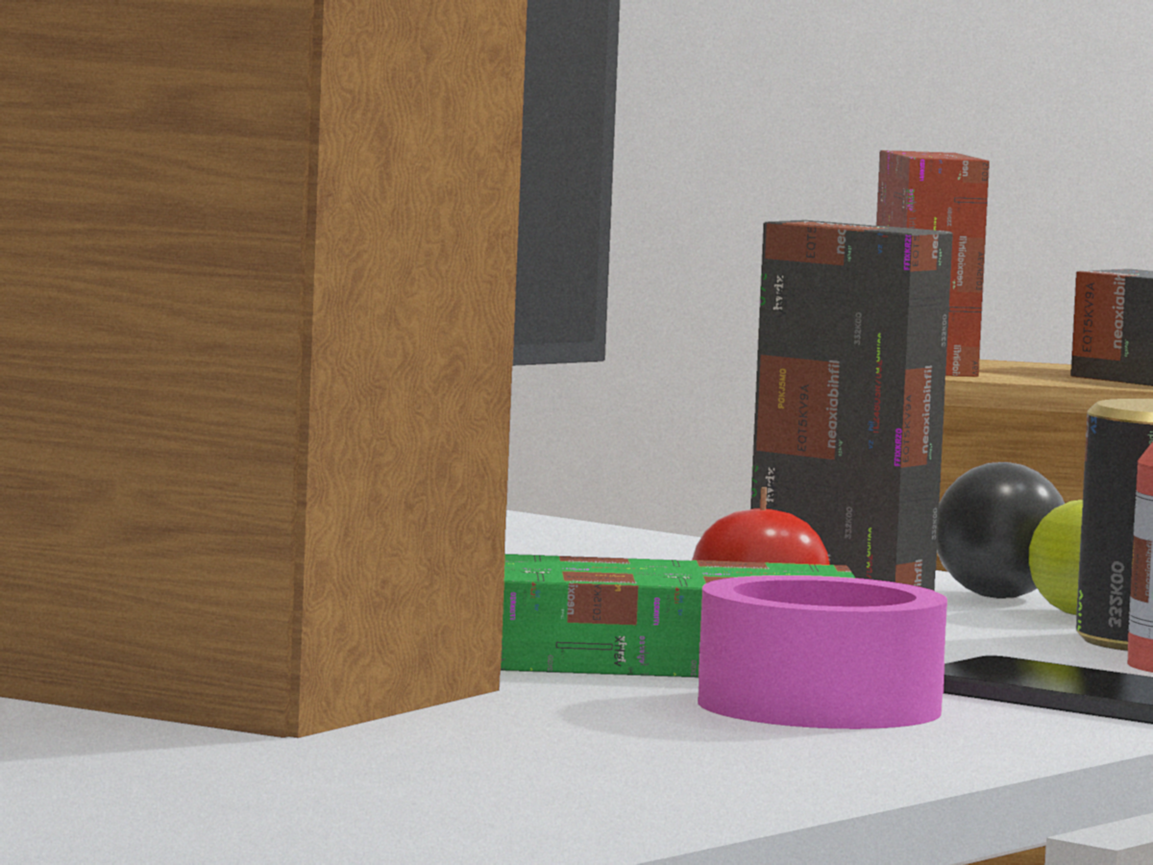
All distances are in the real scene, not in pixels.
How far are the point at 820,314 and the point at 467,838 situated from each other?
59.7cm

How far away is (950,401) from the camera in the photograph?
3.23 m

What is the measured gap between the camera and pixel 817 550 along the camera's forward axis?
81.32 inches

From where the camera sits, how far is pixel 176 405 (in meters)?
1.79

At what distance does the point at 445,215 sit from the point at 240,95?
0.11 metres

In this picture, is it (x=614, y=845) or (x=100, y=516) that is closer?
(x=614, y=845)

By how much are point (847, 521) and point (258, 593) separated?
0.44 meters

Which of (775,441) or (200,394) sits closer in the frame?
(200,394)

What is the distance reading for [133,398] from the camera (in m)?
1.80

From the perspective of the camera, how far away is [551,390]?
469.4 centimetres

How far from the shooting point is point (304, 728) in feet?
5.84

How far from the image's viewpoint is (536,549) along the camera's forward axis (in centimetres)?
235.7

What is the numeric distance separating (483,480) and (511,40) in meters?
0.18

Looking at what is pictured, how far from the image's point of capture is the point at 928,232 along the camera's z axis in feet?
6.96

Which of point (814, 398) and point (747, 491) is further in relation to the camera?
point (747, 491)

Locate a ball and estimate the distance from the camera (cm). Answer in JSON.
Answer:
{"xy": [993, 528], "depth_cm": 221.0}

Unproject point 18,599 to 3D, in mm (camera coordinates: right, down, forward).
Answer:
(-223, 67, 1835)

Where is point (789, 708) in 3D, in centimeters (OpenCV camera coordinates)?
(8.6, 11.1, 185.0)
